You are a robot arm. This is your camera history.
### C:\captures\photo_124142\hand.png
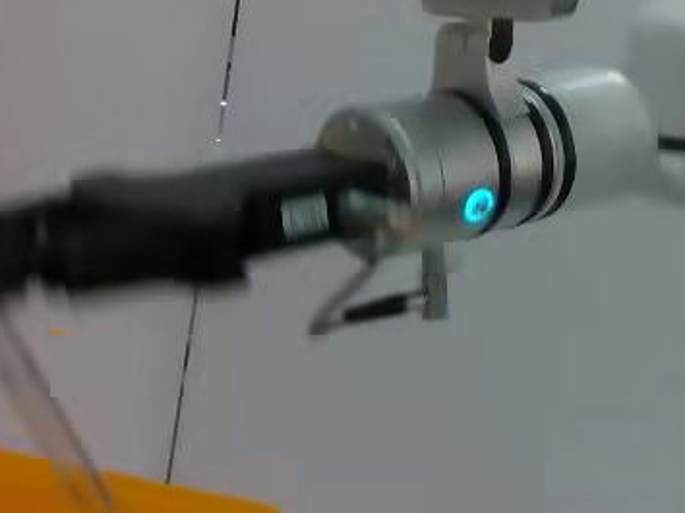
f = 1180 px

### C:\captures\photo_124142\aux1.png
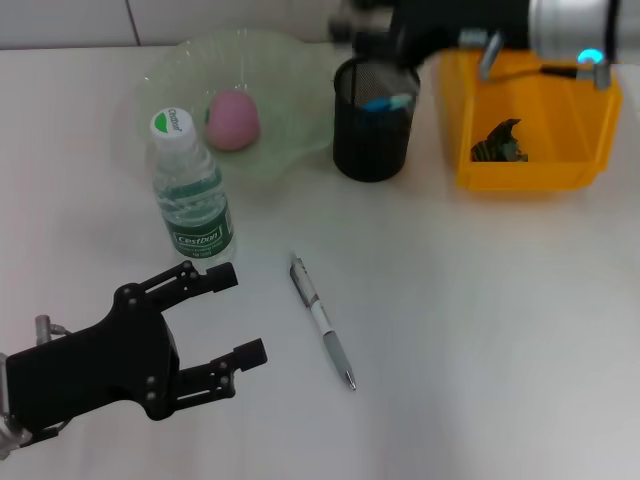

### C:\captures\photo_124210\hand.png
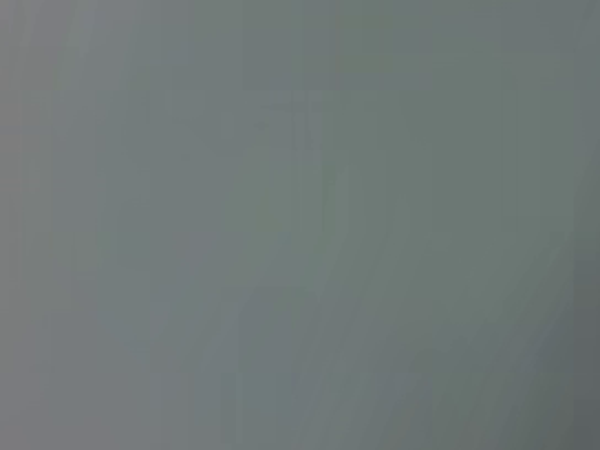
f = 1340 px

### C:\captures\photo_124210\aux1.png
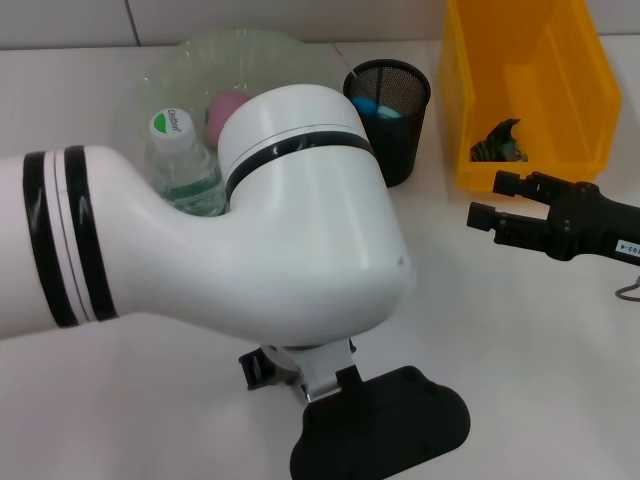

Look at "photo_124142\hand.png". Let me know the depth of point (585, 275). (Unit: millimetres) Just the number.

855

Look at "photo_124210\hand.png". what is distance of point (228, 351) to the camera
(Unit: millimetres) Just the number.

172

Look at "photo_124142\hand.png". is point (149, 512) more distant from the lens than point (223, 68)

No.

